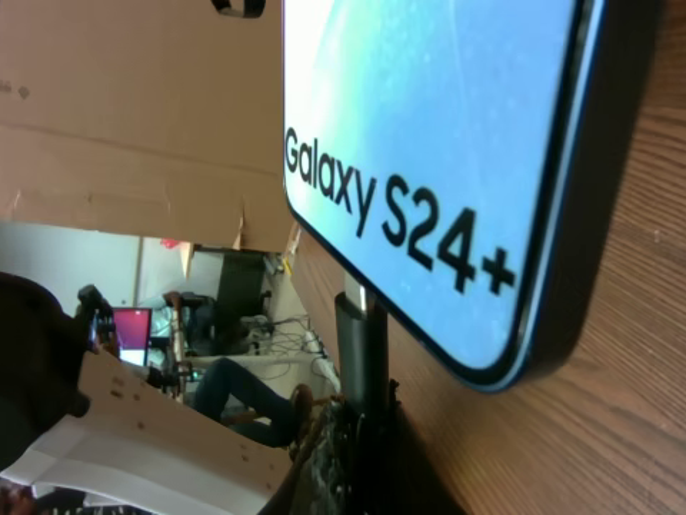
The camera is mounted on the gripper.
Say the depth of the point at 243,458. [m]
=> 0.325
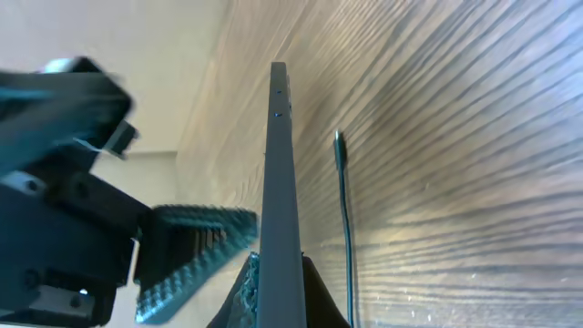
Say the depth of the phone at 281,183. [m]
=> 0.089
